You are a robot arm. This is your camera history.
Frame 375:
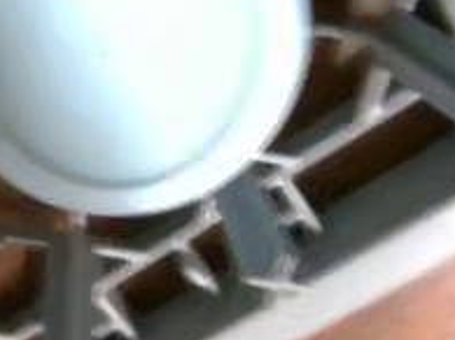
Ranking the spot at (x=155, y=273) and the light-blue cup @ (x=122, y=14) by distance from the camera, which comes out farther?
The spot at (x=155, y=273).
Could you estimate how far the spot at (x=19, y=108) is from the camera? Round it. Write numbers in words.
Twelve centimetres.
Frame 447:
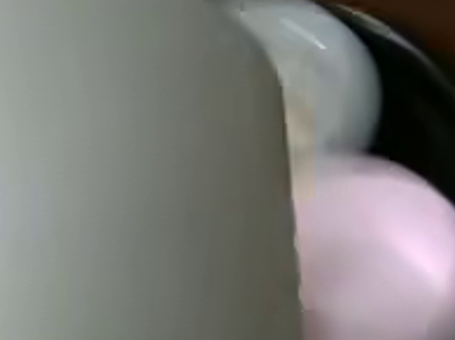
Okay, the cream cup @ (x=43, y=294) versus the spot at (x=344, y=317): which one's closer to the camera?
The cream cup @ (x=43, y=294).
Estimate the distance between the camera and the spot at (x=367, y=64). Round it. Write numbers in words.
Forty-eight centimetres.
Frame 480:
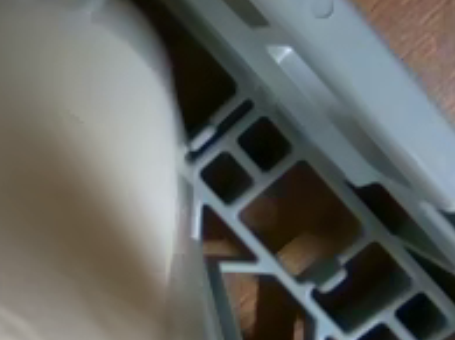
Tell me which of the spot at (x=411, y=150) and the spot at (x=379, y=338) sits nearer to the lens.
The spot at (x=411, y=150).
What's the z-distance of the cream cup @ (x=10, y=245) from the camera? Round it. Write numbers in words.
Thirteen centimetres.
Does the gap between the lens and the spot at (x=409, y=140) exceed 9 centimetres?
Yes.
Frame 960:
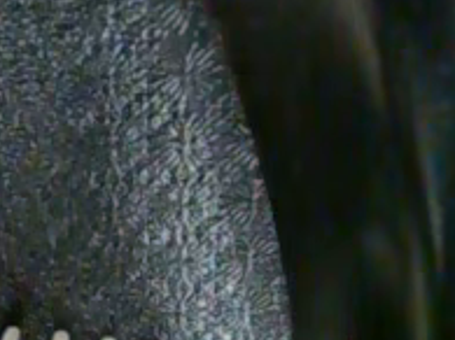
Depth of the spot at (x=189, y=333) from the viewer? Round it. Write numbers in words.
Eight centimetres.
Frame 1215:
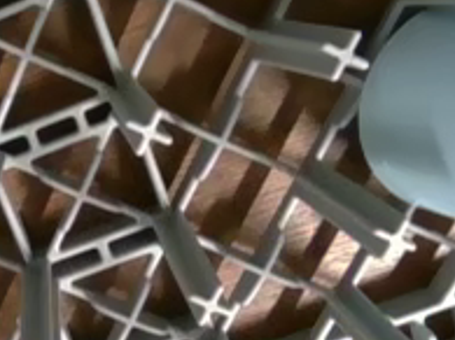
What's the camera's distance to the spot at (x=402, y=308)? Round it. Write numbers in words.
Thirty-two centimetres.
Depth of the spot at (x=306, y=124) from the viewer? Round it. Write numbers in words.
Thirty-one centimetres.
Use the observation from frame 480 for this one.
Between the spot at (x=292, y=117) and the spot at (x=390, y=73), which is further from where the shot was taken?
The spot at (x=292, y=117).
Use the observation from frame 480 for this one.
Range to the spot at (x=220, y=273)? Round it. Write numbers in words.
Twenty-two centimetres.
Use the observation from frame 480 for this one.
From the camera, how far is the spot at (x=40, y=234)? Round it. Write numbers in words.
Thirteen centimetres.
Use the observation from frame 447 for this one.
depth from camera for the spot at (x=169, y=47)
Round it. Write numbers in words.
Eight centimetres.
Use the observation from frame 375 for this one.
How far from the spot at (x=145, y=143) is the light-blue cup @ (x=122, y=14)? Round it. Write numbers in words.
Two centimetres.
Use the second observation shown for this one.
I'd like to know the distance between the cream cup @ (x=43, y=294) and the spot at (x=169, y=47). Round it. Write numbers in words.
Three centimetres.
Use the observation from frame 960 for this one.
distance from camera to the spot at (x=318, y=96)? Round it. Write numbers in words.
Seven centimetres.
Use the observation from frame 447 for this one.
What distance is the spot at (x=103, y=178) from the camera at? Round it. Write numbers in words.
Seven centimetres.
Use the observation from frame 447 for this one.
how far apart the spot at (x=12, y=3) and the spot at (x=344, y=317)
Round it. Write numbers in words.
Thirty-five centimetres.
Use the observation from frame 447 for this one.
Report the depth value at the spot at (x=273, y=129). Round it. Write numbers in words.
Nine centimetres.
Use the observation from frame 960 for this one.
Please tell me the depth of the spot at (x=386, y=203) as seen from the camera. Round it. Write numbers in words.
Eight centimetres.
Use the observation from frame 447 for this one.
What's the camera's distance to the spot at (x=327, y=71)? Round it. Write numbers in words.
Fifty centimetres.
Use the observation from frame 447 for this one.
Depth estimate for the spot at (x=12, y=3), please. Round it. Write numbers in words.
Seven centimetres.
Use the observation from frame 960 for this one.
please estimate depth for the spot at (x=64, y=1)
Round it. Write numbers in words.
Seven centimetres.
